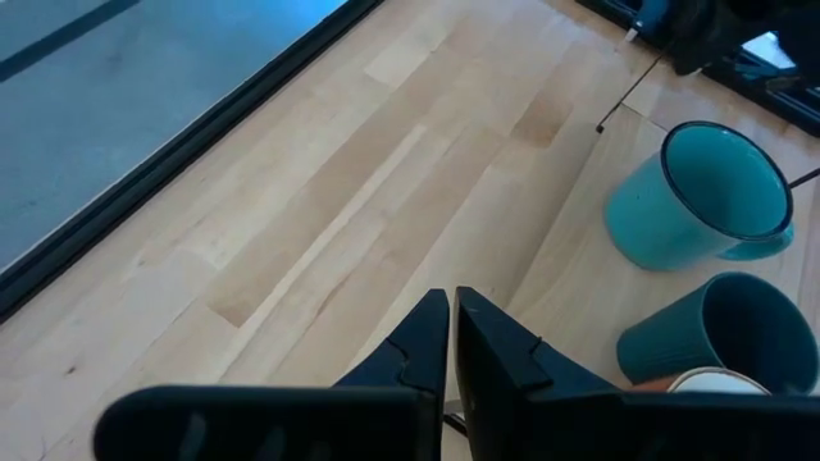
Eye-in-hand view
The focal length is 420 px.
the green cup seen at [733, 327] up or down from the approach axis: down
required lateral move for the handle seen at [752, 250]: right
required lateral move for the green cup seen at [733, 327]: right
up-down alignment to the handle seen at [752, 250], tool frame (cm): down 7.8
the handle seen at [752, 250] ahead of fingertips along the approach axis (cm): 23.5
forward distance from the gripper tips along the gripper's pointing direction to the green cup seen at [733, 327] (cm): 16.4
